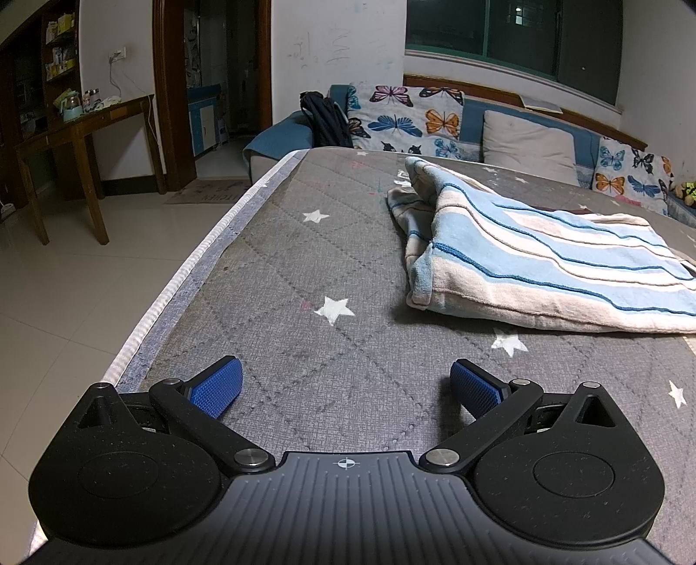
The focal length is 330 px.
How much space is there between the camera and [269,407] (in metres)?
0.139

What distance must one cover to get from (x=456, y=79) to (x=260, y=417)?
246.1 cm

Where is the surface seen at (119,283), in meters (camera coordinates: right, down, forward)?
(-1.043, -0.015, 1.238)

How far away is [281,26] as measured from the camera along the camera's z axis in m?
1.400

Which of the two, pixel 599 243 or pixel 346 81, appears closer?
pixel 599 243

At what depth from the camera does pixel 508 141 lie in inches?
56.75

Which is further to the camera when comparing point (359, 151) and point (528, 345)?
point (359, 151)

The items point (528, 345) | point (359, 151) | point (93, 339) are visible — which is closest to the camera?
point (528, 345)

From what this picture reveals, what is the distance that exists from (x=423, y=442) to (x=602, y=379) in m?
0.122

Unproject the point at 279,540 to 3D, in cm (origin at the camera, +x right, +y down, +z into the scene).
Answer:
(-1.0, 3.9, 3.8)

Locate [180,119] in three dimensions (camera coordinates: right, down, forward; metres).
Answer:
(-1.186, -1.201, 1.896)

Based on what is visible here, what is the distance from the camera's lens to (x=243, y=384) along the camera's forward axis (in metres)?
0.148

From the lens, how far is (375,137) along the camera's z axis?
56.61 inches

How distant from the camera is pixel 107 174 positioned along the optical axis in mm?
1990

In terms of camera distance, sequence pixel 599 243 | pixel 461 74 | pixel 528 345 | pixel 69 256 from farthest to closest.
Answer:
pixel 461 74 > pixel 69 256 > pixel 599 243 > pixel 528 345

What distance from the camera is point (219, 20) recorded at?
8.224ft

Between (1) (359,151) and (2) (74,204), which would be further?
(2) (74,204)

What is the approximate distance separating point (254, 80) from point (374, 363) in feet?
11.508

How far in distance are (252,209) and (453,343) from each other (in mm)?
227

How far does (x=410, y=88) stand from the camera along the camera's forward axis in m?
1.405

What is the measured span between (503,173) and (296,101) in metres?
1.644

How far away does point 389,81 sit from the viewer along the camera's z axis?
5.198 feet

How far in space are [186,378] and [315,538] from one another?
0.437 ft
